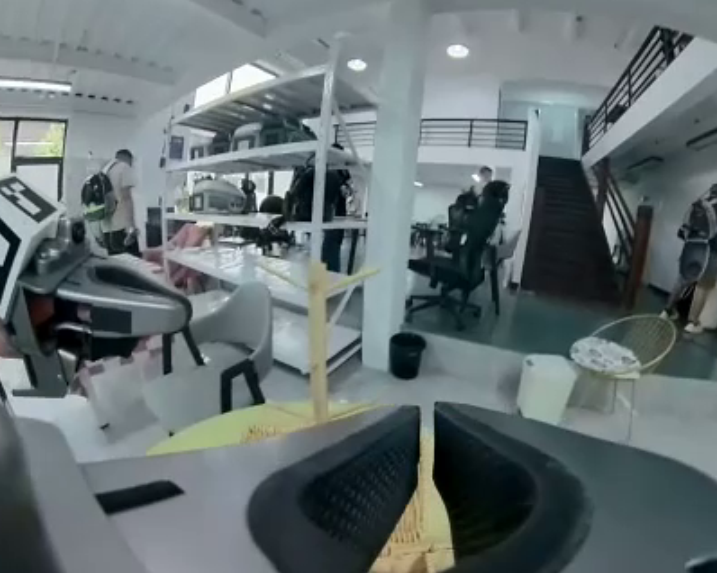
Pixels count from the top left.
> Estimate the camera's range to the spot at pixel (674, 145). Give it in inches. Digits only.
77.4
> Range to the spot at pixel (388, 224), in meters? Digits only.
1.721
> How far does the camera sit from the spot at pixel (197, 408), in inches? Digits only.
37.8
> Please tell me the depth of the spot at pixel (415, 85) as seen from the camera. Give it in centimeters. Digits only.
149.7
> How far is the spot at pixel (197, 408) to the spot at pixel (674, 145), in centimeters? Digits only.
581.3
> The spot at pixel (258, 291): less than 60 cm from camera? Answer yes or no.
no
